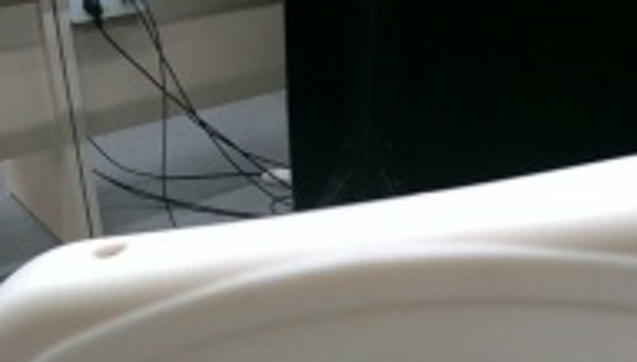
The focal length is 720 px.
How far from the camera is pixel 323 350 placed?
65 millimetres

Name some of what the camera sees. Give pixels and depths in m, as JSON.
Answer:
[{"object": "cream phone case", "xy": [456, 340], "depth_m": 0.066}]

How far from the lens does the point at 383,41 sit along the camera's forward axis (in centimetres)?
143.0

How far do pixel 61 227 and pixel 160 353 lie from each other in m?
1.950

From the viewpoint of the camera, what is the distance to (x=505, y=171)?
1.342m

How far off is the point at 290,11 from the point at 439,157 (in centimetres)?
40.8

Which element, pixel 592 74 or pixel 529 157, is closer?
pixel 592 74

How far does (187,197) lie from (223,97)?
1.159 feet

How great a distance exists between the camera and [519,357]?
6.8cm

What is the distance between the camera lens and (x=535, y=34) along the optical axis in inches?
47.54

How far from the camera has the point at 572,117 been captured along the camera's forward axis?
3.942ft

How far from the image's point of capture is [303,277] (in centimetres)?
6.3

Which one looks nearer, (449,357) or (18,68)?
(449,357)

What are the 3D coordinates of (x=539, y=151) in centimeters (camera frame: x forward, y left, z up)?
(127.1, -38.1, 4.9)

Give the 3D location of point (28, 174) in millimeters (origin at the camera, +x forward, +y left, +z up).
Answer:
(1976, 804, 17)

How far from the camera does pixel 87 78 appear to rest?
1.644 metres

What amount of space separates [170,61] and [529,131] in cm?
88.9

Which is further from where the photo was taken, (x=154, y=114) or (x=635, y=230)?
(x=154, y=114)
